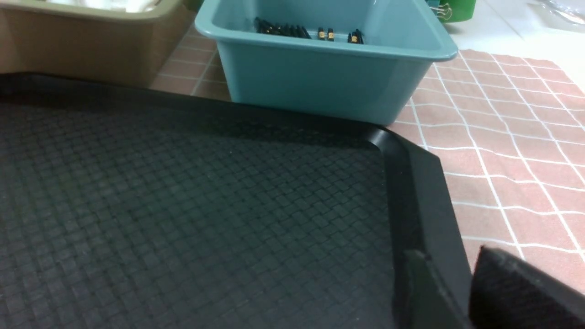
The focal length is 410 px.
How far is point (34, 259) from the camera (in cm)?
25.2
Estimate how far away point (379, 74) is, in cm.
36.8
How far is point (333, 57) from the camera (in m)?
0.353
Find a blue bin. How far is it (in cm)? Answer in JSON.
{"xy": [320, 77], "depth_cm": 37.4}
